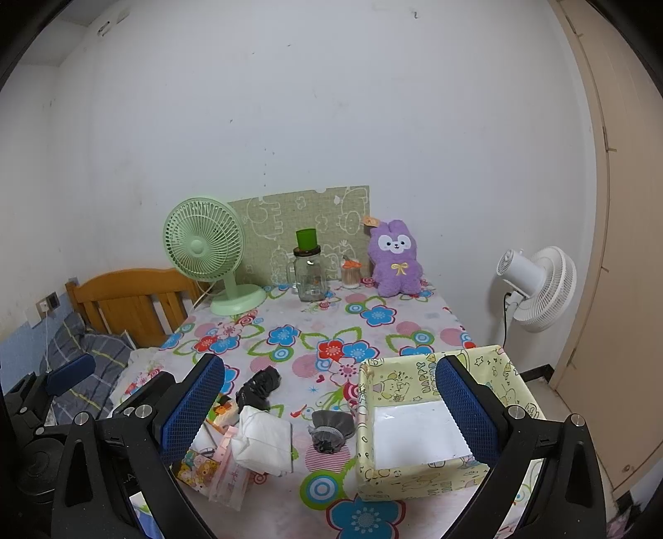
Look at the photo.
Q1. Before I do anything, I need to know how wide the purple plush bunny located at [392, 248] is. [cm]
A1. ~12.1 cm

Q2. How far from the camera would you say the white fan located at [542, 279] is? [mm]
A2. ~580 mm

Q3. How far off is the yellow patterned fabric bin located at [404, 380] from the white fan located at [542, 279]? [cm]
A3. ~63.3 cm

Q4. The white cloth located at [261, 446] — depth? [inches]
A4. ~9.9 in

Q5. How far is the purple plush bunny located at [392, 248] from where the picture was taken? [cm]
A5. ~66.6 cm

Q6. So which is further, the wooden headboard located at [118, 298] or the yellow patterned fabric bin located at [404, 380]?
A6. the wooden headboard

